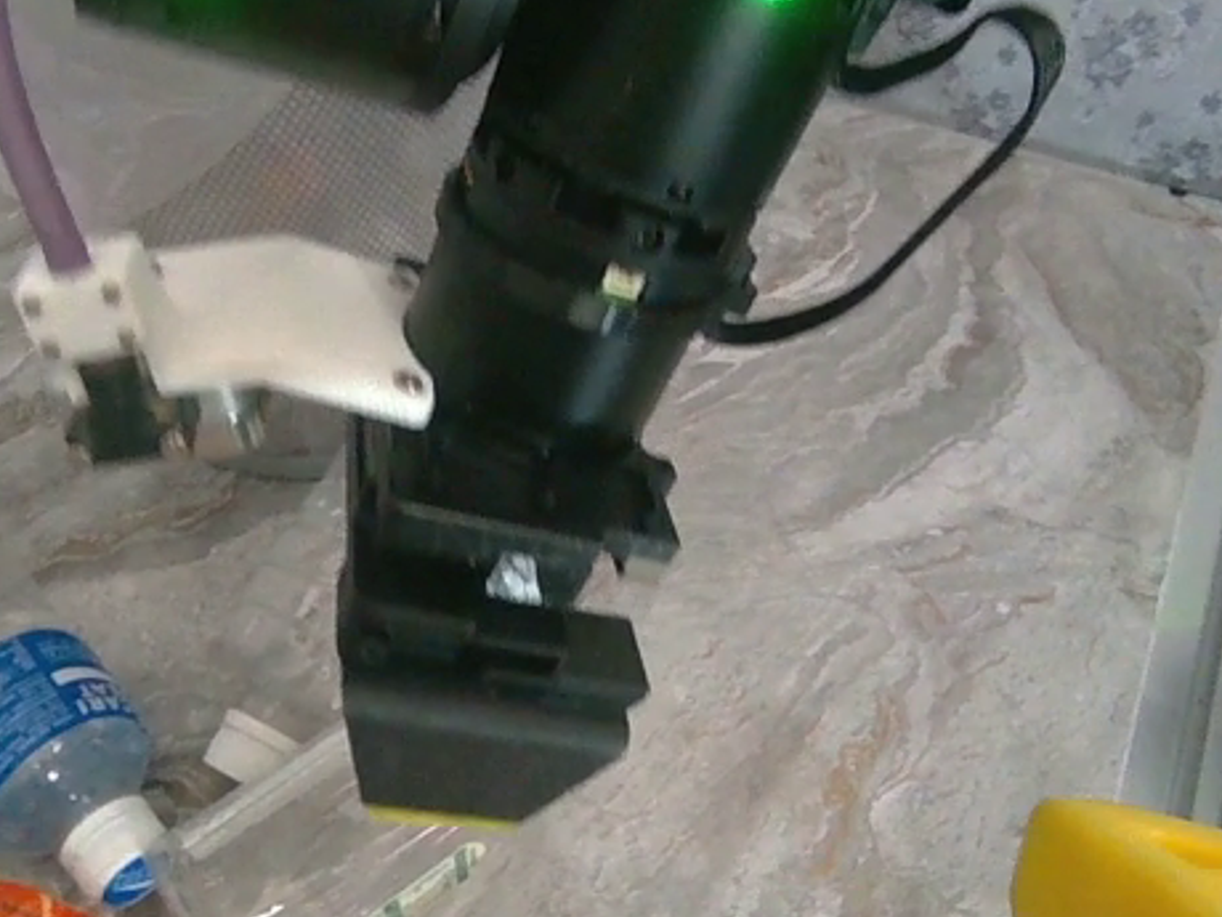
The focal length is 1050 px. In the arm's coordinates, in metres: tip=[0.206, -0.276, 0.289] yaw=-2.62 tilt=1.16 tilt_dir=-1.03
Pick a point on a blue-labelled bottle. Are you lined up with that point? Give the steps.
Blue-labelled bottle: pixel (30, 737)
Where the gripper would land if it went straight down: below the image
Offset right in the image ≈ -0.158 m
Offset up in the image ≈ 0.116 m
Image right, in the arm's axes = (cos(yaw), sin(yaw)) = (cos(-2.62), sin(-2.62)) = (-0.867, -0.498)
Image up, in the arm's axes = (-sin(yaw), cos(yaw)) = (0.498, -0.867)
Move = offset right × image right + offset up × image up = -0.158 × (-0.867, -0.498) + 0.116 × (0.498, -0.867) = (0.195, -0.022) m
New position = tip + move = (0.206, -0.276) + (0.195, -0.022) = (0.401, -0.298) m
Distance to move = √(0.195² + (-0.022)²) = 0.196 m
Lined up (within 0.02 m)? 0.196 ≥ 0.02, so no
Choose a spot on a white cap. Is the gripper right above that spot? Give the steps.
White cap: pixel (107, 849)
Where the gripper would land if it went straight down: below the image
Offset right in the image ≈ -0.132 m
Offset up in the image ≈ 0.087 m
Image right, in the arm's axes = (cos(yaw), sin(yaw)) = (cos(-2.62), sin(-2.62)) = (-0.867, -0.498)
Image up, in the arm's axes = (-sin(yaw), cos(yaw)) = (0.498, -0.867)
Move = offset right × image right + offset up × image up = -0.132 × (-0.867, -0.498) + 0.087 × (0.498, -0.867) = (0.158, -0.010) m
New position = tip + move = (0.206, -0.276) + (0.158, -0.010) = (0.364, -0.286) m
Distance to move = √(0.158² + (-0.010)²) = 0.158 m
Lined up (within 0.02 m)? 0.158 ≥ 0.02, so no
